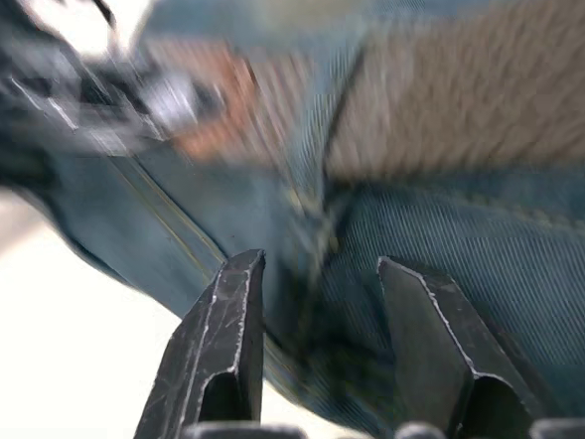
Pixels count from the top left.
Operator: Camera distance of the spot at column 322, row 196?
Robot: 109 mm
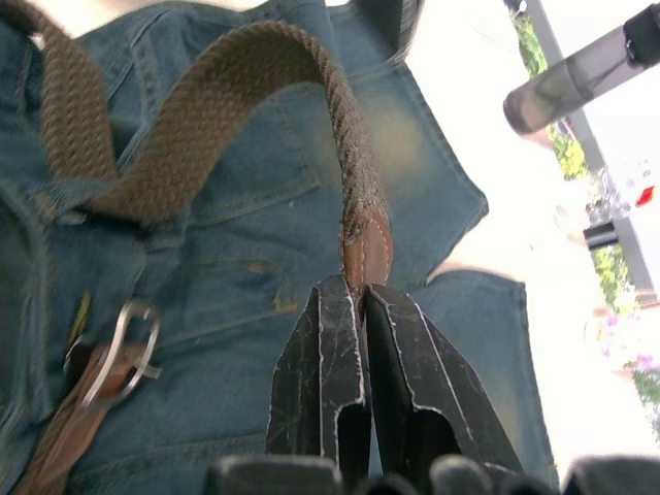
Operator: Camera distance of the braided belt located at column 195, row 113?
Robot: 155 mm
